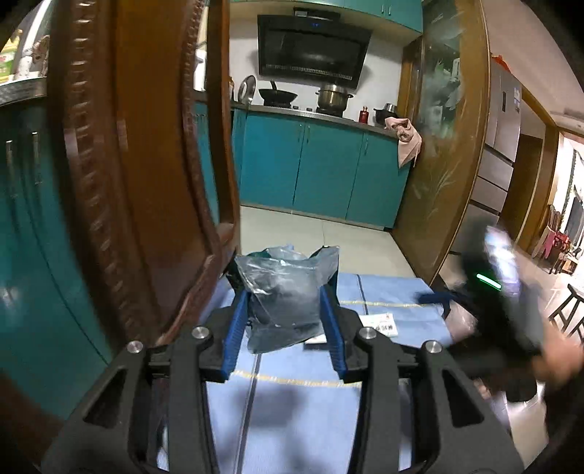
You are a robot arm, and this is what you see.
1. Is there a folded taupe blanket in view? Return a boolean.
False
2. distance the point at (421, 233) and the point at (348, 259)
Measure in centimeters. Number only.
52.0
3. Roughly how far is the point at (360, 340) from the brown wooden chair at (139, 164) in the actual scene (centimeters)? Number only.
17.1
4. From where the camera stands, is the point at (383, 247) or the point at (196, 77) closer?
point at (196, 77)
